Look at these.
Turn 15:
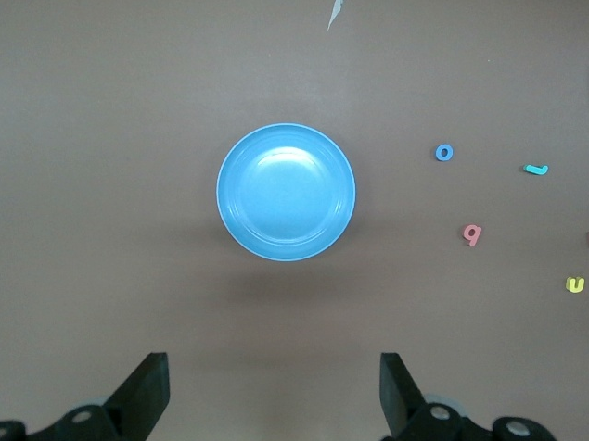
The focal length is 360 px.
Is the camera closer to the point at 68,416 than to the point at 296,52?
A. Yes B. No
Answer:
A. Yes
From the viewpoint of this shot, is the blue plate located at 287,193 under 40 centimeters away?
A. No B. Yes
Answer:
A. No
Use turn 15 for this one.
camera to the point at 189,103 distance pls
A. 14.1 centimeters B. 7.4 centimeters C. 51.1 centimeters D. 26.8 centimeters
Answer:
C. 51.1 centimeters
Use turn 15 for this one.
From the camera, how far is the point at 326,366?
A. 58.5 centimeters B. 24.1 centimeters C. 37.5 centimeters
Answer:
A. 58.5 centimeters
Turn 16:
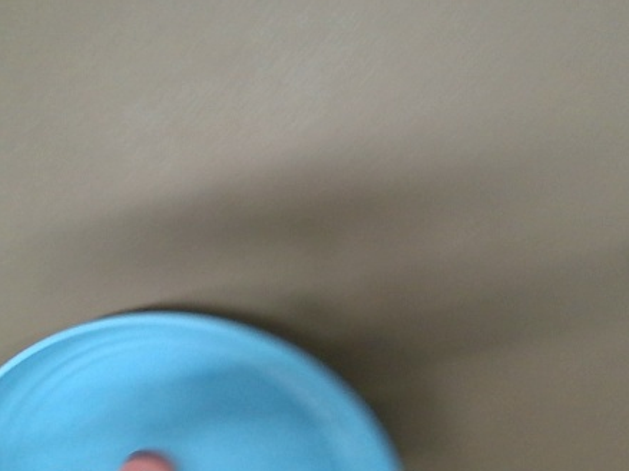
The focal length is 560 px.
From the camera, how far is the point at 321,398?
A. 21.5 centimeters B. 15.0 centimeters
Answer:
A. 21.5 centimeters
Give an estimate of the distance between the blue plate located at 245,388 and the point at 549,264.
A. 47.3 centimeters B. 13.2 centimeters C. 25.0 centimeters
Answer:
B. 13.2 centimeters
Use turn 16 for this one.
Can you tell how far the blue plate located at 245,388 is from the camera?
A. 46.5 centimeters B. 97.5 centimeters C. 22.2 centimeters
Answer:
C. 22.2 centimeters
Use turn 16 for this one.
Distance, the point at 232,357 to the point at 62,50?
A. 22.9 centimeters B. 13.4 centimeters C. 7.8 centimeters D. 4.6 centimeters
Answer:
B. 13.4 centimeters
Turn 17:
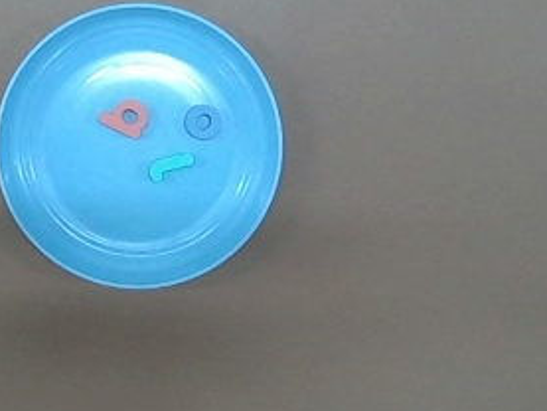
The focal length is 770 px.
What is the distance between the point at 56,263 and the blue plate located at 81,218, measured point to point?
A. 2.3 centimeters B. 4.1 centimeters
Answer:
B. 4.1 centimeters
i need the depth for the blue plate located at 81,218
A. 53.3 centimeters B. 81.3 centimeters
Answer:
A. 53.3 centimeters
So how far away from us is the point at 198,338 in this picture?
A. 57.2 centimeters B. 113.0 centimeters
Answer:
A. 57.2 centimeters
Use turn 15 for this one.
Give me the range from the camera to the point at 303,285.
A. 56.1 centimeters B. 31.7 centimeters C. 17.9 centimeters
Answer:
A. 56.1 centimeters
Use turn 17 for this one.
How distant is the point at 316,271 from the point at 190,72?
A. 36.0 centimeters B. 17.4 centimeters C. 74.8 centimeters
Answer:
B. 17.4 centimeters
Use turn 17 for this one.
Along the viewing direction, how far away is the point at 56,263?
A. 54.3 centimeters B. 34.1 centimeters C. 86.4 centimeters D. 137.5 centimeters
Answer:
A. 54.3 centimeters
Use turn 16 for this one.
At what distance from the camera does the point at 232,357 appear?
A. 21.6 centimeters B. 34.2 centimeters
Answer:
A. 21.6 centimeters
